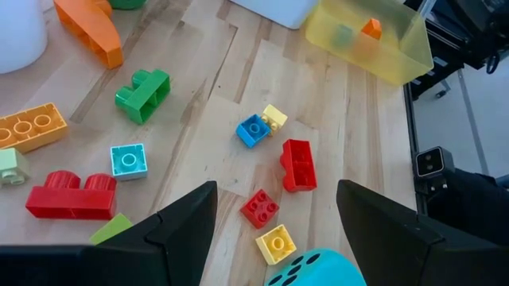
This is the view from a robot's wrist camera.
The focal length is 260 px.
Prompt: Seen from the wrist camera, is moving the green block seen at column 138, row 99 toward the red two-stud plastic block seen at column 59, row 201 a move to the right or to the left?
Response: Left

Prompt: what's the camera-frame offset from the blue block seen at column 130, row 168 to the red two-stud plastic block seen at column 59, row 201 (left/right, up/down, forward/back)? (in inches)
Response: 1.6in left, 1.0in down and 1.7in back

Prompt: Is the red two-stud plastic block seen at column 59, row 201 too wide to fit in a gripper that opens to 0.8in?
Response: Yes

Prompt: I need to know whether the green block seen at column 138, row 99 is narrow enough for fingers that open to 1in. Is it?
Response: No

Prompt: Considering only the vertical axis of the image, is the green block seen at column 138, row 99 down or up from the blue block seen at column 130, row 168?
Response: Up

